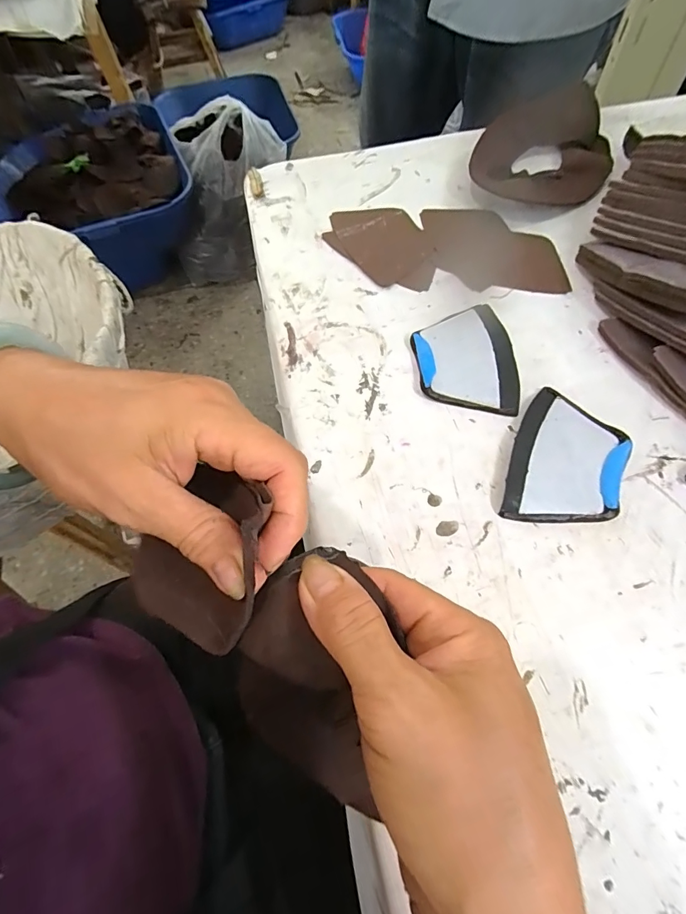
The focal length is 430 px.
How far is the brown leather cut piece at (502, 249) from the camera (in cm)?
40.8
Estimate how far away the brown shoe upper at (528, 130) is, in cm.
44.0
